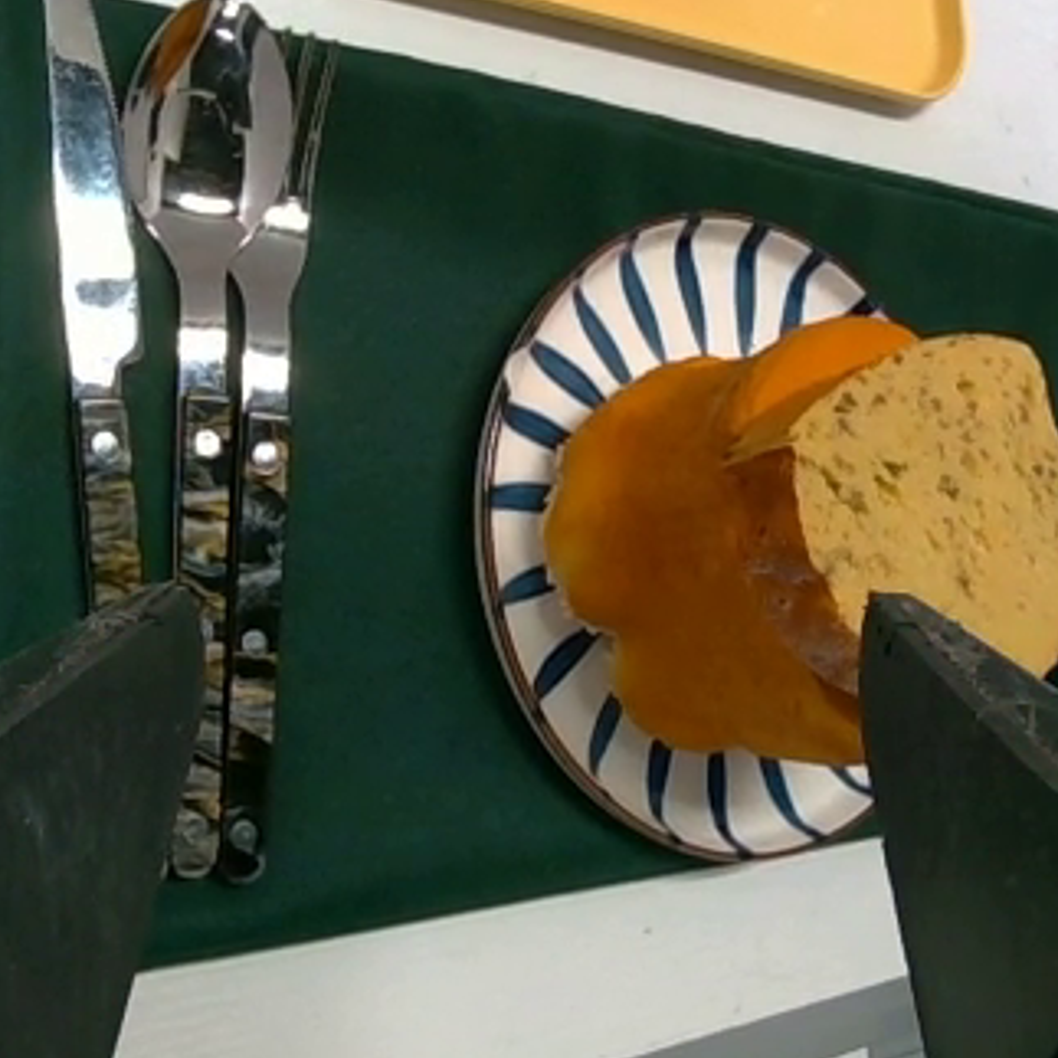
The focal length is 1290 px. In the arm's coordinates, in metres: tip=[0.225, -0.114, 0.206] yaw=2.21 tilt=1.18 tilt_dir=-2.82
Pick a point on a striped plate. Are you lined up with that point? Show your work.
Striped plate: at (696, 283)
Spot straight below the gripper: (52, 666)
Gap right in the picture ≈ 0.183 m
Gap up in the picture ≈ 0.127 m
Picture right, in the arm's axes = (cos(yaw), sin(yaw)) = (cos(2.21), sin(2.21)) = (-0.597, 0.803)
Picture up, in the arm's axes = (-sin(yaw), cos(yaw)) = (-0.803, -0.597)
Move = gap right × picture right + gap up × picture up = 0.183 × (-0.597, 0.803) + 0.127 × (-0.803, -0.597) = (-0.211, 0.071) m
Goal = tip + move = (0.225, -0.114) + (-0.211, 0.071) = (0.014, -0.043) m
Distance to move = √((-0.211)² + 0.071²) = 0.223 m
Lined up (within 0.02 m)? 0.223 ≥ 0.02, so no
